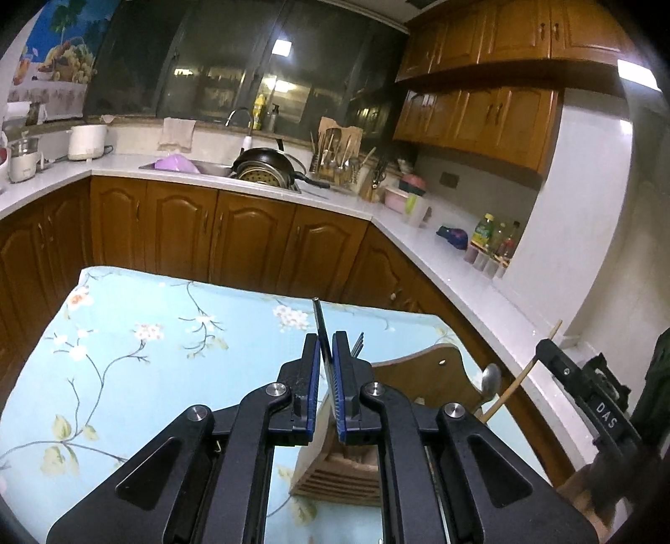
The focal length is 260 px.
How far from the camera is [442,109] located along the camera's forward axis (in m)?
1.103

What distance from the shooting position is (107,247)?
984mm

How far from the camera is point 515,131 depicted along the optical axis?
66.4 cm

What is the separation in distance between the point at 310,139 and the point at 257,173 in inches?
24.09

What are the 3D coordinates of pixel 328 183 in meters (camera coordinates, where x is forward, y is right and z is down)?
(1.447, 0.034, -0.534)

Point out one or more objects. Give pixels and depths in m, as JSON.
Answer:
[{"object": "flowered counter", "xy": [125, 334], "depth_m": 0.279}, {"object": "wooden holder", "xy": [348, 465], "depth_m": 0.134}]

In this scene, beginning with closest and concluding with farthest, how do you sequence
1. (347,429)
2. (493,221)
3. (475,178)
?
(347,429) < (493,221) < (475,178)

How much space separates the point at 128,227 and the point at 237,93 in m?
1.105

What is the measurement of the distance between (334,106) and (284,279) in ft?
4.035

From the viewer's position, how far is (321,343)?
123 millimetres

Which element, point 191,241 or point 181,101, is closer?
point 191,241

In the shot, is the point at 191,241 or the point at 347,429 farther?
the point at 191,241

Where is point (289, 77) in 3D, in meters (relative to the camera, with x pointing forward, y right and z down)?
(1.355, -0.219, -1.324)

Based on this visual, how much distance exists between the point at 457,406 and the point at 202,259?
124.6 cm

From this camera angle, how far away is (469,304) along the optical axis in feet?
1.938

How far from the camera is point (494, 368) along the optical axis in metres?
0.189

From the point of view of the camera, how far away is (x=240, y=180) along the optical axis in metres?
1.057

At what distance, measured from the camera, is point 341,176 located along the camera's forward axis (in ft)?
4.728
